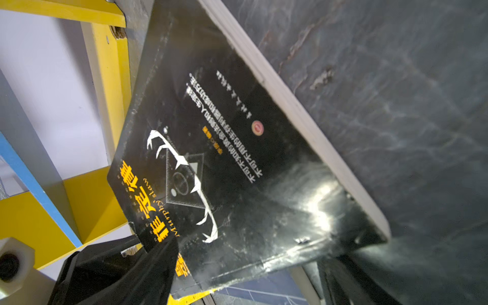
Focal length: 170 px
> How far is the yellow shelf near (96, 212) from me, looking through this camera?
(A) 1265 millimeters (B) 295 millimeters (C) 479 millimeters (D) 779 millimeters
(C) 479 millimeters
